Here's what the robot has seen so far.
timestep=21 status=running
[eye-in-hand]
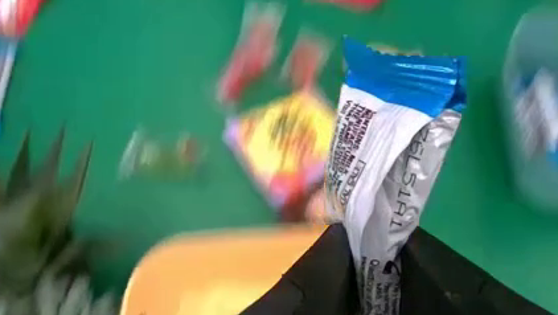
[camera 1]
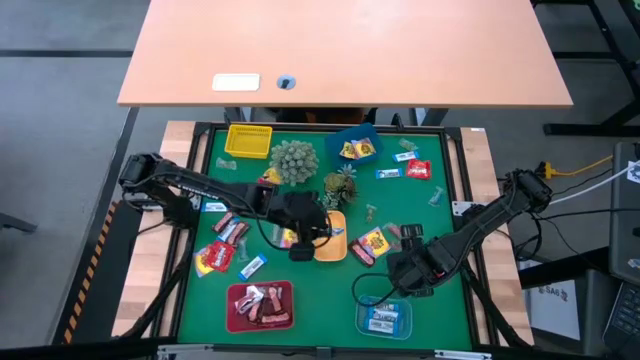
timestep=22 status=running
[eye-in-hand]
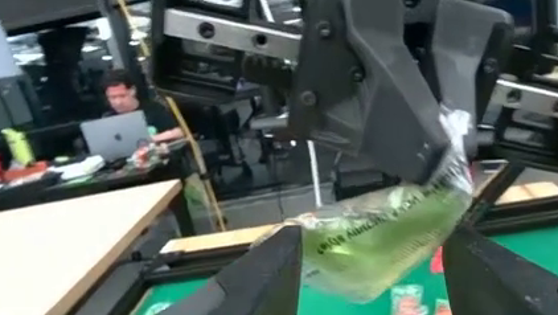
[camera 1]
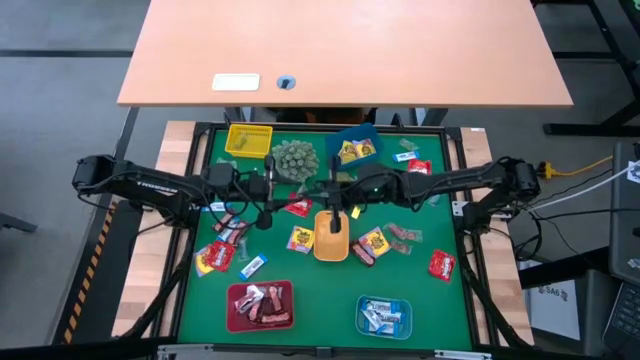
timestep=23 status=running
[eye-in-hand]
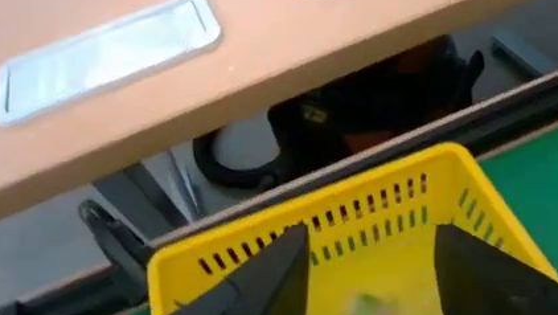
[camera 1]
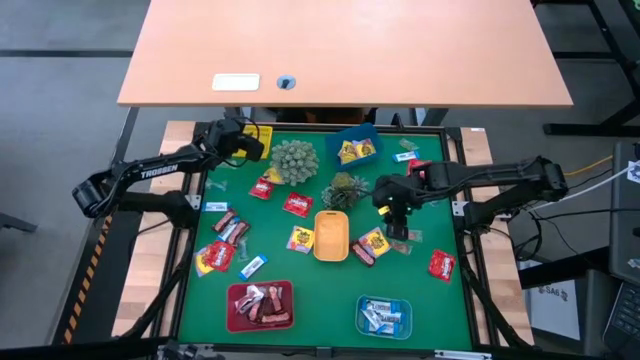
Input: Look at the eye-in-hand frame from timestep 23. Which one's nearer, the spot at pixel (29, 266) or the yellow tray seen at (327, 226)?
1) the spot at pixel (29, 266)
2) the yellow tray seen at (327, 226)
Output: 2
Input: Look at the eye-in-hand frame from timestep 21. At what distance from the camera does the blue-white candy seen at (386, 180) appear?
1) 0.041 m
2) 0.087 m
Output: 2
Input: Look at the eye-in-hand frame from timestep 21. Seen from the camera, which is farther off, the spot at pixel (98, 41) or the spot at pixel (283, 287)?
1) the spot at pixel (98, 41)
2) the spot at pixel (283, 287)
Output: 1
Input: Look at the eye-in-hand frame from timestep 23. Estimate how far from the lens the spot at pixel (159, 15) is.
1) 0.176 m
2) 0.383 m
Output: 2
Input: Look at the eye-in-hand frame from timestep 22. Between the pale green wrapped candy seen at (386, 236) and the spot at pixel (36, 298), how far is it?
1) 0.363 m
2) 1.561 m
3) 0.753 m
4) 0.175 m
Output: 3
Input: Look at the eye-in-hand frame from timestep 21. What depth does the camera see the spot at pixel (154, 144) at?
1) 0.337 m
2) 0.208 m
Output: 1
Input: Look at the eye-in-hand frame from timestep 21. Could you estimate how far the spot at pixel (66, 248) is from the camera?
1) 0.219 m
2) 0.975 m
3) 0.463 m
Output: 1
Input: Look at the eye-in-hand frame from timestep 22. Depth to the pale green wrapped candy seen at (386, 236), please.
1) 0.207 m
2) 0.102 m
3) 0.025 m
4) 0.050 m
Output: 2
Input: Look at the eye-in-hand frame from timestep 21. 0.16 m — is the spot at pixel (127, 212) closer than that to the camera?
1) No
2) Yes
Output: 1
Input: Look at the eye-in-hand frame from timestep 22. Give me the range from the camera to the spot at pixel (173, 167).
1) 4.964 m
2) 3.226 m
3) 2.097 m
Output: 3
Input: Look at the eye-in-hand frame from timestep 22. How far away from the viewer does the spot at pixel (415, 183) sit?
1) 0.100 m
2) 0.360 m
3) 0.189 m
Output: 1
